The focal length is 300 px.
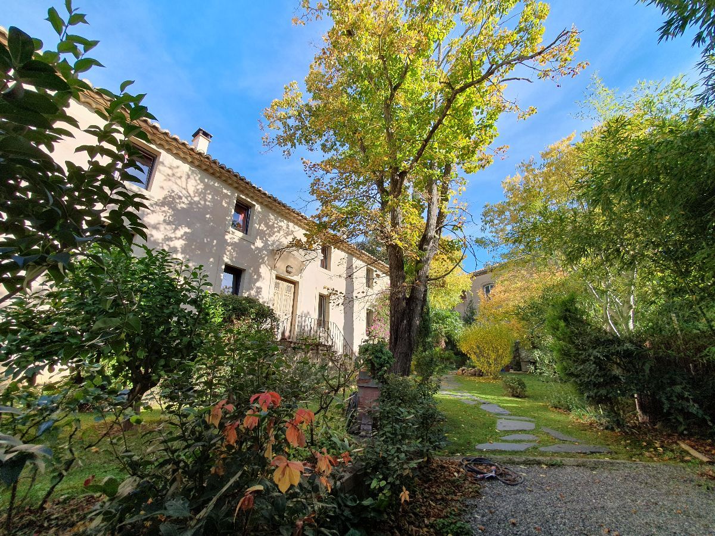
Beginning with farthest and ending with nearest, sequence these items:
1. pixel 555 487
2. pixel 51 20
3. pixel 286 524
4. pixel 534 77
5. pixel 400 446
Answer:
pixel 534 77 → pixel 555 487 → pixel 400 446 → pixel 286 524 → pixel 51 20

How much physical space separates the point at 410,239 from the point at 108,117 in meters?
5.40

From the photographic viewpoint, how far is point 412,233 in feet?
20.0

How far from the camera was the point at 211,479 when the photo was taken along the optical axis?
1.15 meters

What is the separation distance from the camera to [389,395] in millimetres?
3434

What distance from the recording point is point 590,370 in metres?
5.00

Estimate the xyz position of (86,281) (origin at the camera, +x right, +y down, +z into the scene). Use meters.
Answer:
(-2.54, 0.13, 2.83)

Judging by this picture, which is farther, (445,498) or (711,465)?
(711,465)

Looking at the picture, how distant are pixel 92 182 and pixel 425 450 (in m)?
3.39

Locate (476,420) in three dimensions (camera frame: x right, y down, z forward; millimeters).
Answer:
(2253, 2896, 5730)

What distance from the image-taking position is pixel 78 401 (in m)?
1.31

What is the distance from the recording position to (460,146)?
21.5 ft

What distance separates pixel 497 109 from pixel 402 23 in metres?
2.51

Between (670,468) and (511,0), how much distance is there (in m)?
6.85

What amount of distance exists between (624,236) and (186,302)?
19.7 ft

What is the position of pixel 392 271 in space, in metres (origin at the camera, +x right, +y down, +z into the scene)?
(0.74, 0.07, 6.43)

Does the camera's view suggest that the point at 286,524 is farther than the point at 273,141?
No

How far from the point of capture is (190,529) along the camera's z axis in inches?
36.4

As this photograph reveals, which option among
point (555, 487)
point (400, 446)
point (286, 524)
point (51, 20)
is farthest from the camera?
point (555, 487)

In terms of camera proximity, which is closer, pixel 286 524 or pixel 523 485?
pixel 286 524

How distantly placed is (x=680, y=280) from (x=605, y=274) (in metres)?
1.52

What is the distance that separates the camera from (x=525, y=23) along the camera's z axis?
4.78 metres

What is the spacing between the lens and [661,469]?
3582mm
